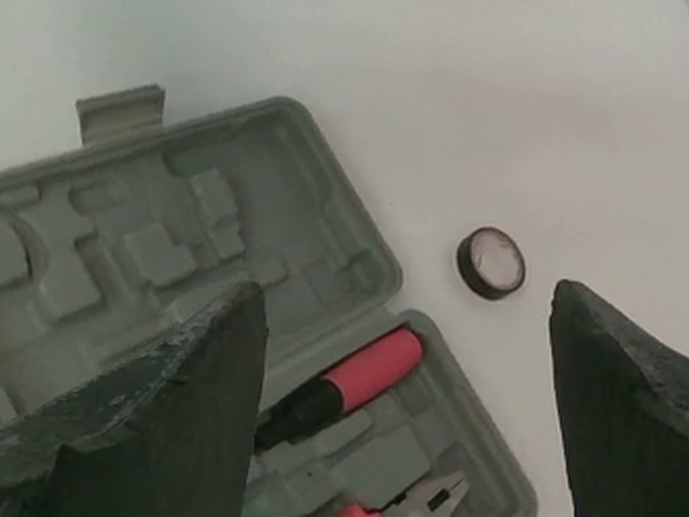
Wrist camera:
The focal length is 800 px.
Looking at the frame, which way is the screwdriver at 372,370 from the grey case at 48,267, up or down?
down

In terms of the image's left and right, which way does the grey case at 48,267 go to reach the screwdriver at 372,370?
right

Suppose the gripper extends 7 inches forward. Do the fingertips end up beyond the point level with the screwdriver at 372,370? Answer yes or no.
Yes.

